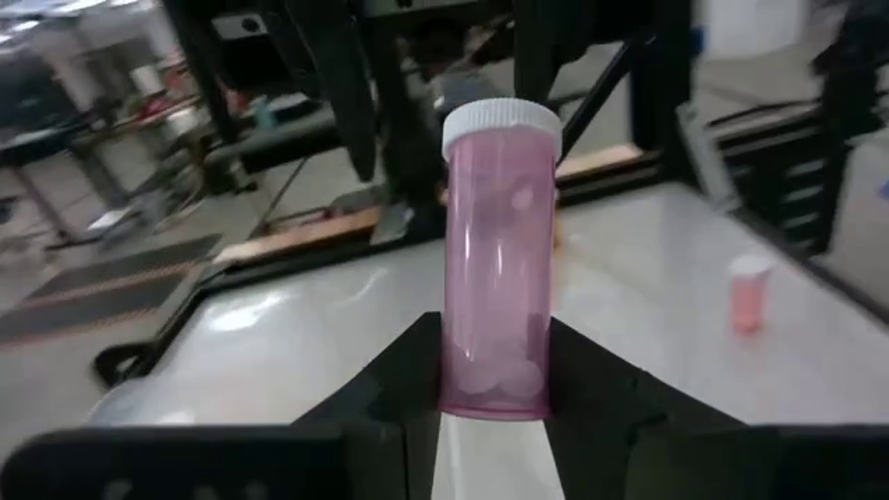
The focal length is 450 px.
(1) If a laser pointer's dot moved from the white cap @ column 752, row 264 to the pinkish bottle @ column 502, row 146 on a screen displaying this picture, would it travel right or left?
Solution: Left.
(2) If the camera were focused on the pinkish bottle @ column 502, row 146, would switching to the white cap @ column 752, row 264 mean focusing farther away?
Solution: Yes.
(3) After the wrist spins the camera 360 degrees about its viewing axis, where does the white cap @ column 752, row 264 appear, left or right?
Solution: Right.
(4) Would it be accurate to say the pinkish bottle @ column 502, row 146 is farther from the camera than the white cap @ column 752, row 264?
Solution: No.
